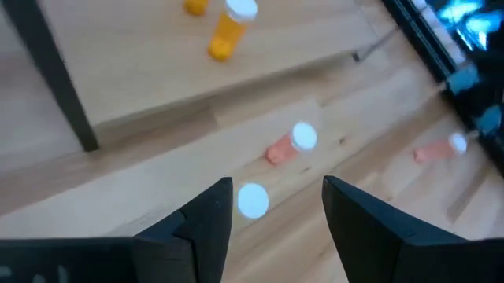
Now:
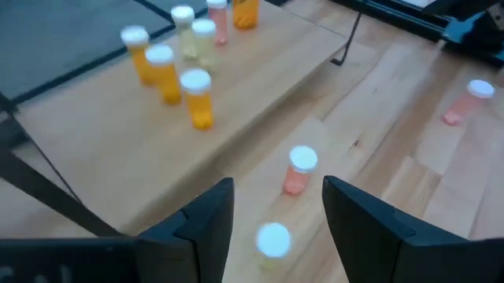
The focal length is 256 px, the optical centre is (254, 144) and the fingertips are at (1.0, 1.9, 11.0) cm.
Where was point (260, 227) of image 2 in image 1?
[241, 186]
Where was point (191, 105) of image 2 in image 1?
[218, 27]
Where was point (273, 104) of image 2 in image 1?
[293, 69]
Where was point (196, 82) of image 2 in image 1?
[241, 7]
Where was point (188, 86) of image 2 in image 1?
[232, 7]
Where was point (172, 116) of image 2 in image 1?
[189, 29]
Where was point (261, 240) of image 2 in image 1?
[240, 199]
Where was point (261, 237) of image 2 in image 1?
[241, 195]
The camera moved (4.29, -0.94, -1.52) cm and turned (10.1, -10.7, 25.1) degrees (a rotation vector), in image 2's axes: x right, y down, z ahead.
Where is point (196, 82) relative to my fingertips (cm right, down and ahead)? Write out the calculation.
In image 1: (241, 7)
Lens distortion: small
Corrected for the turn = (241, 7) rotated by (-10.1, 10.7, -25.1) degrees = (244, 67)
Parallax in x = 244 − 196 = 48 px
Pixels from centre = 244 − 254 = -10 px
Depth = (focal length × move right − pixels from centre × move ahead) ÷ parallax = (256 × 4.29 − (-10) × (-1.52)) ÷ 48 = (1098.24 − 15.2) ÷ 48 = 1083.04 ÷ 48 = 22.6 cm
Right of the camera = (x − centre x) × depth ÷ focal length = (196 − 254) × 22.6 ÷ 256 = -5.1 cm
Down from the camera = (y − centre y) × depth ÷ focal length = (82 − 144) × 22.6 ÷ 256 = -5.5 cm
Offset = (right, down, depth) − fingertips = (-5.1, -5.5, 22.6) − (1.0, 1.9, 11.0) = (-6.1, -7.4, 11.6) cm
Is that point where the fingertips would close? no
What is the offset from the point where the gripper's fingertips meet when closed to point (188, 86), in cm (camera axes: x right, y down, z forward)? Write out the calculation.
In image 1: (232, 7)
Lens distortion: small
Corrected for the turn = (232, 7) rotated by (-10.1, 10.7, -25.1) degrees = (236, 71)
Parallax in x = 236 − 188 = 48 px
Pixels from centre = 236 − 254 = -18 px
Depth = (focal length × move right − pixels from centre × move ahead) ÷ parallax = (256 × 4.29 − (-18) × (-1.52)) ÷ 48 = (1098.24 − 27.36) ÷ 48 = 1070.88 ÷ 48 = 22.3 cm
Right of the camera = (x − centre x) × depth ÷ focal length = (188 − 254) × 22.3 ÷ 256 = -5.7 cm
Down from the camera = (y − centre y) × depth ÷ focal length = (86 − 144) × 22.3 ÷ 256 = -5.1 cm
Offset = (right, down, depth) − fingertips = (-5.7, -5.1, 22.3) − (1.0, 1.9, 11.0) = (-6.7, -7.0, 11.3) cm
Is that point where the fingertips would close? no
